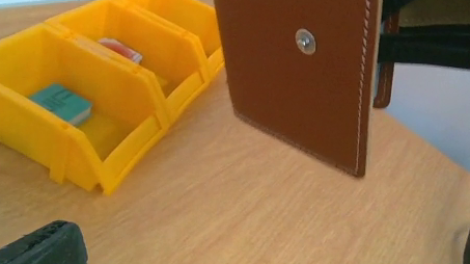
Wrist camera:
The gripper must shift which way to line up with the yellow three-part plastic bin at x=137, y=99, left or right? left
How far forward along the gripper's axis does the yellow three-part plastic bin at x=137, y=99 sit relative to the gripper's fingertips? ~0.339 m
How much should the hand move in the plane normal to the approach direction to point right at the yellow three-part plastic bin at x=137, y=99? 0.157 m to the left and 0.125 m down
